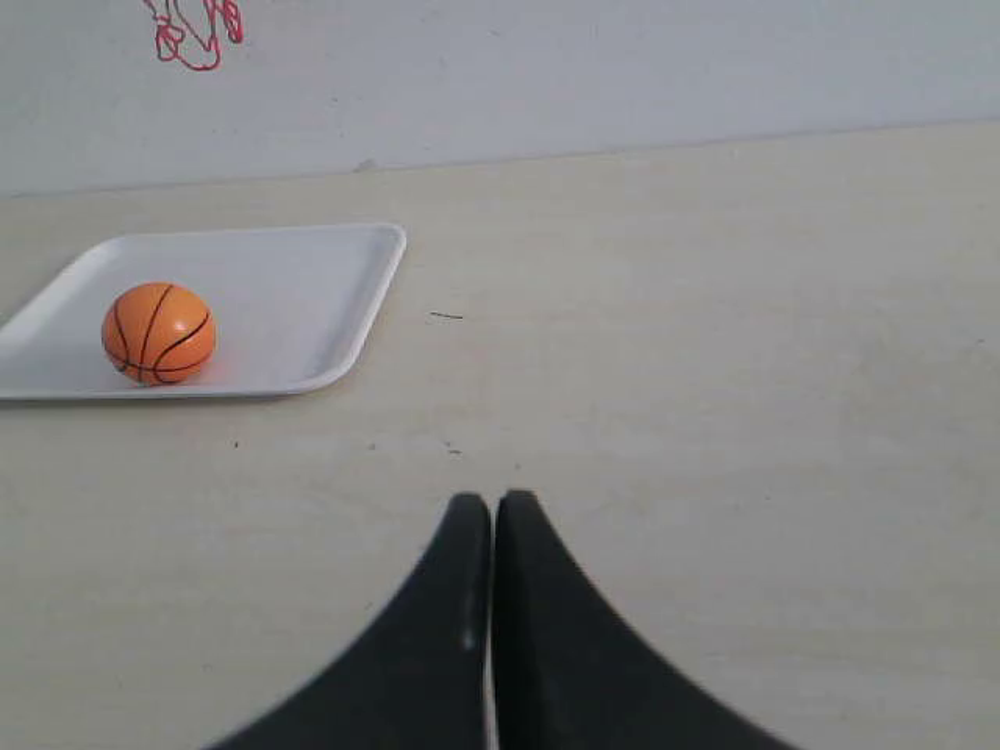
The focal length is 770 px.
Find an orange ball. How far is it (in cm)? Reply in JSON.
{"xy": [158, 332], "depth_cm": 42.3}
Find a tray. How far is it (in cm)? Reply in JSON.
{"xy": [314, 282], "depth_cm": 53.7}
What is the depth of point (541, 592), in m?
0.086
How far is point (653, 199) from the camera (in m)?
0.571
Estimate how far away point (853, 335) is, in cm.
41.1
